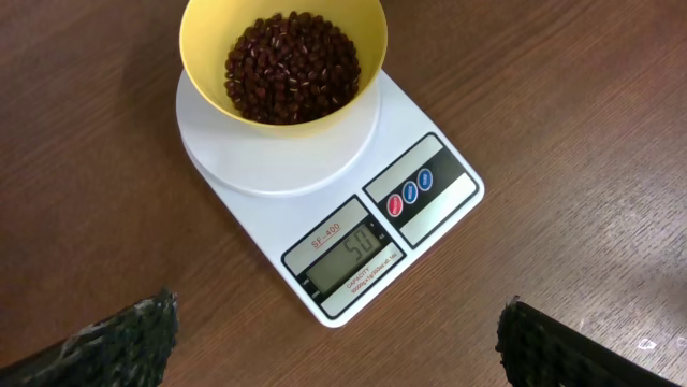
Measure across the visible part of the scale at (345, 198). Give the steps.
Actual span ≈ 15.0 cm
Opposite edges: (238, 219), (396, 85)
Apparent span = √((396 - 238)² + (219 - 85)²) = 207 px
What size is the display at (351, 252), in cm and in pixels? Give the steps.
Actual span ≈ 5.1 cm
Opposite edges: (315, 284), (373, 234)
Apparent span = √((373 - 315)² + (284 - 234)²) = 77 px
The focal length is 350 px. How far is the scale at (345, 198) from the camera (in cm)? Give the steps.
Depth = focal length × actual span / apparent span = 350 × 15.0 / 207 = 25.4 cm
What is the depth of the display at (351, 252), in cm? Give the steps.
Depth = focal length × actual span / apparent span = 350 × 5.1 / 77 = 23.2 cm
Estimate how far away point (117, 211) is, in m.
0.261
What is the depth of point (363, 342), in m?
0.243
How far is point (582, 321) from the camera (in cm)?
24.8
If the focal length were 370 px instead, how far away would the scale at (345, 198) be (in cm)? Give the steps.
Depth = focal length × actual span / apparent span = 370 × 15.0 / 207 = 26.8 cm
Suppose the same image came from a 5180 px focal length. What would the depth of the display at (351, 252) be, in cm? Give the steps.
Depth = focal length × actual span / apparent span = 5180 × 5.1 / 77 = 343.1 cm
